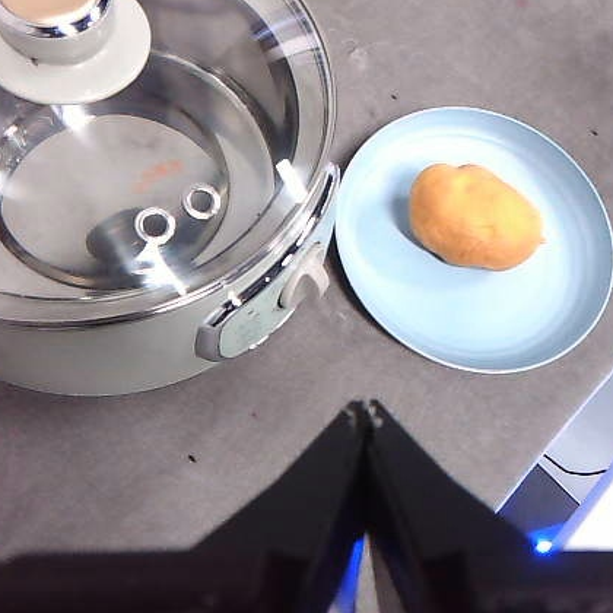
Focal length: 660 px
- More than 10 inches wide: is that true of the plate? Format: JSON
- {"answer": false}
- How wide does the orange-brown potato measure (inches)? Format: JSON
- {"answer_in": 3.4}
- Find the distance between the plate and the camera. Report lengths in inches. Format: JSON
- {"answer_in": 17.7}
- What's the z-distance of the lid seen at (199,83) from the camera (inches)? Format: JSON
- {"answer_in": 16.3}
